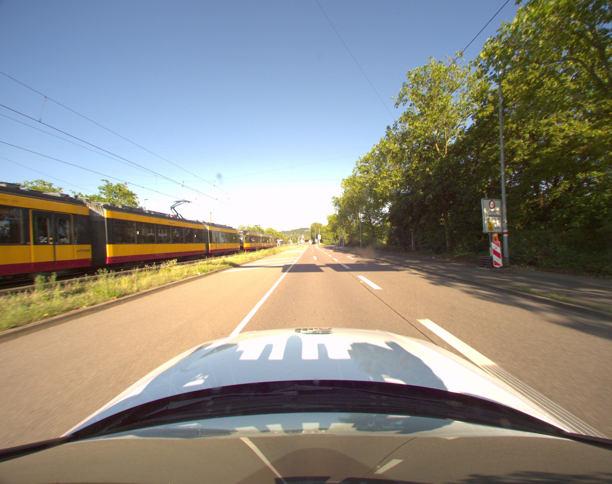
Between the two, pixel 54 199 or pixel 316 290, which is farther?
pixel 54 199

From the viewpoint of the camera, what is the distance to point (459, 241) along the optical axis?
1593 cm

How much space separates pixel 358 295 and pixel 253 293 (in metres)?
3.04

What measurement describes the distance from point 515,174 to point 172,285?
61.8 feet

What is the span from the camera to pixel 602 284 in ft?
22.0

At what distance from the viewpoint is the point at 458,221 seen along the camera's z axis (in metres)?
14.6

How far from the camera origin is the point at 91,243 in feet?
36.2

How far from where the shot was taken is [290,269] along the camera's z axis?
12.8m

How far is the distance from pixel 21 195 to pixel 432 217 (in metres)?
20.2

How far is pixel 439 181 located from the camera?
46.0 feet

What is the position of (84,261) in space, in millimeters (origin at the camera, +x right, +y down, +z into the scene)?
(-10643, 955, 10784)

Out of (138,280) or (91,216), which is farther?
(91,216)

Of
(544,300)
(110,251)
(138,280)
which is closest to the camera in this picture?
(544,300)

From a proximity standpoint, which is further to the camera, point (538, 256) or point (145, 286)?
point (538, 256)

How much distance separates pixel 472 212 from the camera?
1391cm

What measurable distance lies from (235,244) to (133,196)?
18.6m

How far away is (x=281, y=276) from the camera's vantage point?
10.2 meters

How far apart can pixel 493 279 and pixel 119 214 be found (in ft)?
59.4

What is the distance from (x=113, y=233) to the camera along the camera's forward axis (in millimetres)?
12508

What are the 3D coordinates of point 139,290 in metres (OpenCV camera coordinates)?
(-4.85, 1.41, 6.50)

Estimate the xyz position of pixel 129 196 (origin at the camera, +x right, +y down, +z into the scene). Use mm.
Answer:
(-28031, -6779, 35492)

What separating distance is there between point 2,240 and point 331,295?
1142 cm

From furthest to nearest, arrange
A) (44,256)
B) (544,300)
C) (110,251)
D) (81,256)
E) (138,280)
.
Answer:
(110,251) → (81,256) → (44,256) → (138,280) → (544,300)
